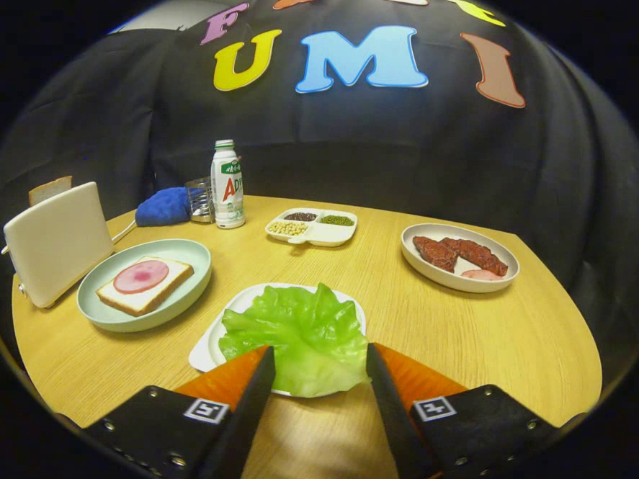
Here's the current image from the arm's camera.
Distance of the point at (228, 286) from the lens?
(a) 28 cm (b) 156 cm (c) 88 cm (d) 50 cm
(a)
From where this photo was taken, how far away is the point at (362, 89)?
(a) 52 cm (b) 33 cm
(a)
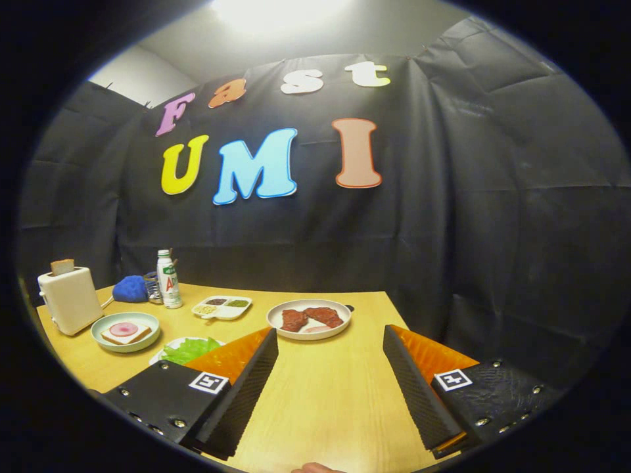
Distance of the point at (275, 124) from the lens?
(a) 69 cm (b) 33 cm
(a)
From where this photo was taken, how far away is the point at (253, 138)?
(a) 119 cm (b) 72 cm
(b)
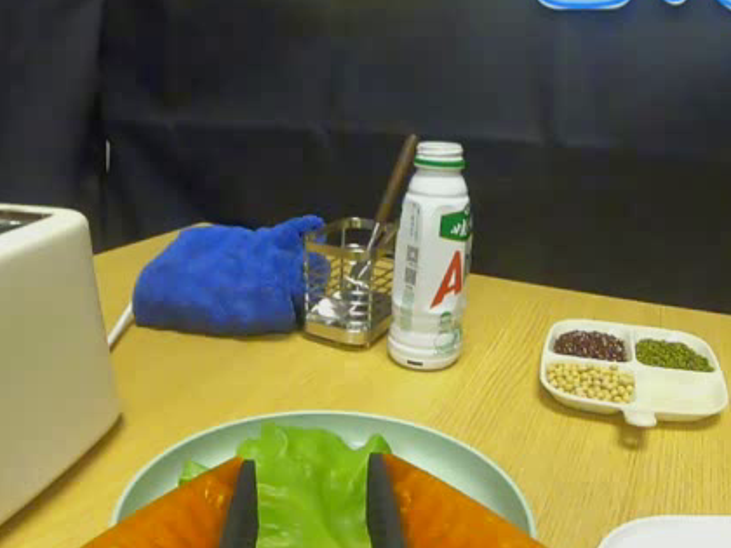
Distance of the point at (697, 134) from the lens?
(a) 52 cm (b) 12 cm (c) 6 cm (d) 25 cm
(a)
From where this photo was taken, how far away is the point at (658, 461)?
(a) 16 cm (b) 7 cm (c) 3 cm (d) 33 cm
(d)
